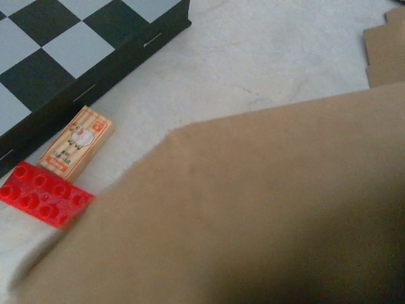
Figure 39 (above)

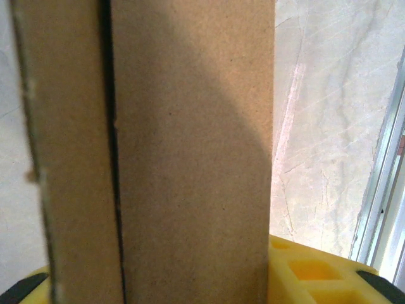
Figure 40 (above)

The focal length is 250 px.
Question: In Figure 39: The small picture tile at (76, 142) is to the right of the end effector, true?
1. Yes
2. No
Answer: 2

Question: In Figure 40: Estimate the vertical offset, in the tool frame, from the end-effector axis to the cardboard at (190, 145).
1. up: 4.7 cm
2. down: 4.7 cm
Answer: 1

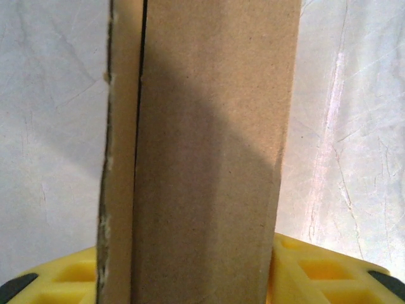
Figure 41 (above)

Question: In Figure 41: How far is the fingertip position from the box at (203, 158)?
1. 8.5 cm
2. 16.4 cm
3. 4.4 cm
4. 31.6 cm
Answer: 3

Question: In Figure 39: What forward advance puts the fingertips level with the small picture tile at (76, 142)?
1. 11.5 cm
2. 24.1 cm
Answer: 1

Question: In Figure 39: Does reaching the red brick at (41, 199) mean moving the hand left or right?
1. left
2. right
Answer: 1

